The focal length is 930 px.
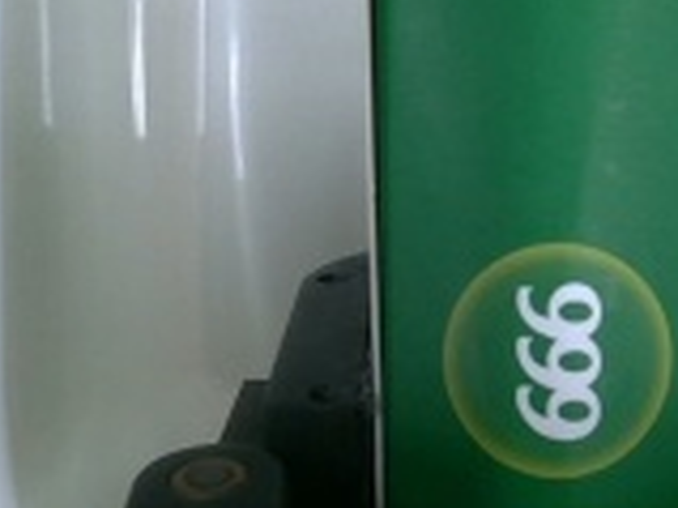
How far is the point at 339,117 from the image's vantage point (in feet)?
0.891

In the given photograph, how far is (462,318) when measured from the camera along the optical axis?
0.228ft

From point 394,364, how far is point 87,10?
8.88 inches

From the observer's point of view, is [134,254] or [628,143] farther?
[134,254]

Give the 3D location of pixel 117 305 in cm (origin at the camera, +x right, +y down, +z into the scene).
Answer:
(-6.3, 1.5, 27.6)

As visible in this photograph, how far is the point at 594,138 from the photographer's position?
67mm

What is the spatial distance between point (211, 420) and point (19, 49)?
11.9cm

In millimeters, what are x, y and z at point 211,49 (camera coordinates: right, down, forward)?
(-35, -58, 271)

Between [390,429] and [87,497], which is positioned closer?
[390,429]

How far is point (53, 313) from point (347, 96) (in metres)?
0.105

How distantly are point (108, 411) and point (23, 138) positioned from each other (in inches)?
3.22

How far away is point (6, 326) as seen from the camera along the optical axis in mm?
278

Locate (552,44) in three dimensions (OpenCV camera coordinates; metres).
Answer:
(0.016, -0.015, 0.067)

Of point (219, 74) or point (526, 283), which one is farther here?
point (219, 74)

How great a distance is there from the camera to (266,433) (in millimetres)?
82

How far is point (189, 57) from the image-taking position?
0.888 ft

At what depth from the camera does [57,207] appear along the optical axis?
0.903 feet

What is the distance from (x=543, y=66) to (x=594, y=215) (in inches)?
0.46

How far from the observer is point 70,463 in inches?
10.98

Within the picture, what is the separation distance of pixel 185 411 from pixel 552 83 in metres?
0.226

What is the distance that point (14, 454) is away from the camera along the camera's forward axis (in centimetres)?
27.9
